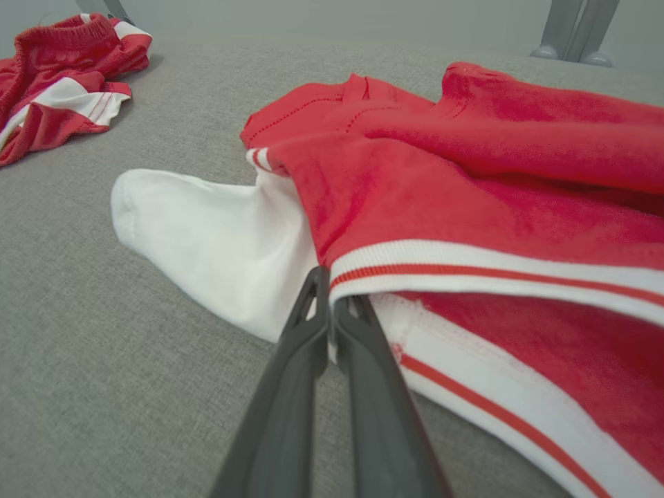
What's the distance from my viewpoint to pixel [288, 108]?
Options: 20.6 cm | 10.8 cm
20.6 cm

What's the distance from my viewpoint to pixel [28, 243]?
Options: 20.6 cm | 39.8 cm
20.6 cm

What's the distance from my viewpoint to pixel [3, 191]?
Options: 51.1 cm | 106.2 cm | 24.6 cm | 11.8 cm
24.6 cm

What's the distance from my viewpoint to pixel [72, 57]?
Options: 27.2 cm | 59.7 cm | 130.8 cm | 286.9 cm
27.2 cm

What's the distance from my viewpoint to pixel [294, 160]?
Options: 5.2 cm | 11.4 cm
11.4 cm

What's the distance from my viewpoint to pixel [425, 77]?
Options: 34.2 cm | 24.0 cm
24.0 cm

